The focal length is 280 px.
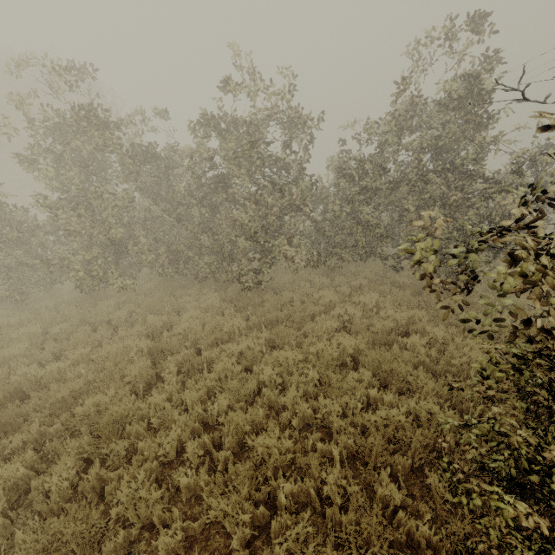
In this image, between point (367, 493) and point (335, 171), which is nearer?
point (367, 493)

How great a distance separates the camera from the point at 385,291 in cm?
902

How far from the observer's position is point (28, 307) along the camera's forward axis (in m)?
10.3

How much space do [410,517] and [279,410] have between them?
246cm

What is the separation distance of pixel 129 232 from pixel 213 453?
9.21m

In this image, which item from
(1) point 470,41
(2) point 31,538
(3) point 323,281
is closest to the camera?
(2) point 31,538

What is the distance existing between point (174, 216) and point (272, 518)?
349 inches

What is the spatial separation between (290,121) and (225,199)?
10.1ft

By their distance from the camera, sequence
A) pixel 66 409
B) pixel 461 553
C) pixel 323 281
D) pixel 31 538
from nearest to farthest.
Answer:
pixel 461 553 → pixel 31 538 → pixel 66 409 → pixel 323 281

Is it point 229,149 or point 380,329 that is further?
point 229,149

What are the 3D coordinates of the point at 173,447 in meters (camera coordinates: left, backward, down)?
(1.63, -4.37, 2.67)

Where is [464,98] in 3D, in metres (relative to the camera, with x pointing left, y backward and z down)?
(-4.45, -6.61, -4.27)

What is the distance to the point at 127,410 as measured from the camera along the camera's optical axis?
511 cm

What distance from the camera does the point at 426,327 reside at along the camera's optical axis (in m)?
6.66

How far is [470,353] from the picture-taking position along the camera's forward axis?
18.0 ft

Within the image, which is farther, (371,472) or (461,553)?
(371,472)

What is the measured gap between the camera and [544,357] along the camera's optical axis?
68.9 inches

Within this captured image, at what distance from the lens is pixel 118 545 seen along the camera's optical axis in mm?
3246

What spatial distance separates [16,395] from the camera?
592 cm

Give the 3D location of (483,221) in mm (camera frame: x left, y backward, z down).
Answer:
(-5433, -7320, -1476)

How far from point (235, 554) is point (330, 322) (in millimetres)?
4983

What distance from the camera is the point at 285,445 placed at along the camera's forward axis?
12.9 feet

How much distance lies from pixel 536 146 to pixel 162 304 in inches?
527
